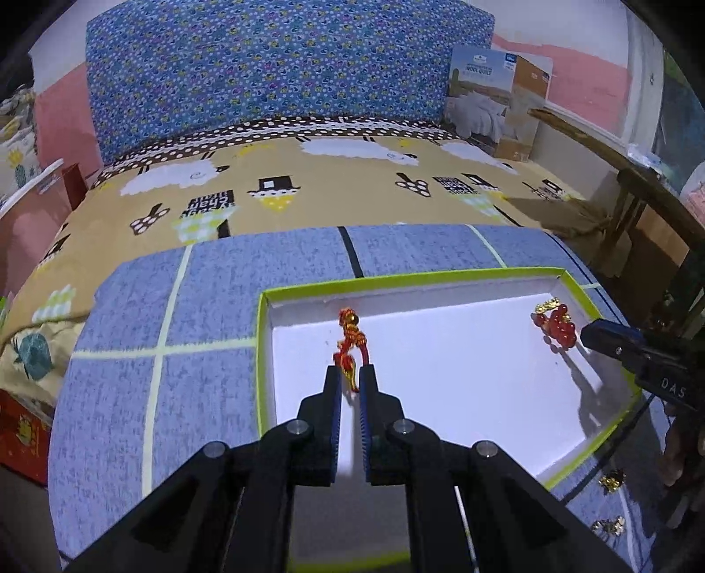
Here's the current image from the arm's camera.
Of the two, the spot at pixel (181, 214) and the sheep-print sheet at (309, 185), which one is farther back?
the sheep-print sheet at (309, 185)
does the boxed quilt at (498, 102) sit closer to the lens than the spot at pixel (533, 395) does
no
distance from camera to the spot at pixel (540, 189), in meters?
0.718 meters
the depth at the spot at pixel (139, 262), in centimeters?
21.7 centimeters
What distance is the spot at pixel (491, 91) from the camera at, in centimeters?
76.2 centimeters
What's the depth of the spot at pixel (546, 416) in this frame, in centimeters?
14.0 centimeters
